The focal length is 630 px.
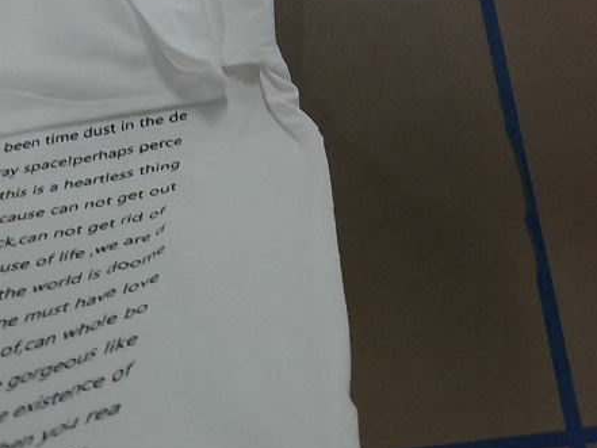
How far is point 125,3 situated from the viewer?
445 millimetres

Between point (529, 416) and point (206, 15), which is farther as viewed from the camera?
point (206, 15)

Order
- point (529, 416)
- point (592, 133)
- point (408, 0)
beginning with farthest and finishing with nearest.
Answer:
1. point (408, 0)
2. point (592, 133)
3. point (529, 416)

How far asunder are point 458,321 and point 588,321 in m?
0.08

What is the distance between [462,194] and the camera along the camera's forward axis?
0.43 metres

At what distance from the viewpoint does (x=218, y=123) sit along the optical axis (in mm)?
443

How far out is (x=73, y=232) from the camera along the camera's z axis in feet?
1.32

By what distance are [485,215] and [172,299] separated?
8.36 inches

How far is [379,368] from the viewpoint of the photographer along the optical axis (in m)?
0.41

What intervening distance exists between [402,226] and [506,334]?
3.78 inches

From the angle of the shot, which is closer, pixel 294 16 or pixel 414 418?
pixel 414 418

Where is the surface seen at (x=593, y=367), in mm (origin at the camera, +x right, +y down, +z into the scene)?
(185, 90, 399)

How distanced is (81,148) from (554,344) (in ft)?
1.11

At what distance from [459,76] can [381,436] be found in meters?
0.25

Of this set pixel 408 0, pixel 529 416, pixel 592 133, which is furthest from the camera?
pixel 408 0

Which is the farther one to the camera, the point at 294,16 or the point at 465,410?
the point at 294,16

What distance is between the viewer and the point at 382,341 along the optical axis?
41.2 cm

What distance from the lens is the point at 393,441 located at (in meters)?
0.40

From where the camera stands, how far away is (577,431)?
0.39m

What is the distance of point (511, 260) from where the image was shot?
0.41 metres

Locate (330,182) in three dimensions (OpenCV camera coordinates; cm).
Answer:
(2.2, -2.9, 43.1)

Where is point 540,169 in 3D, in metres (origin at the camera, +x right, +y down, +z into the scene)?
(0.163, -0.037, 0.425)

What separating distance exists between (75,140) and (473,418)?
0.32m
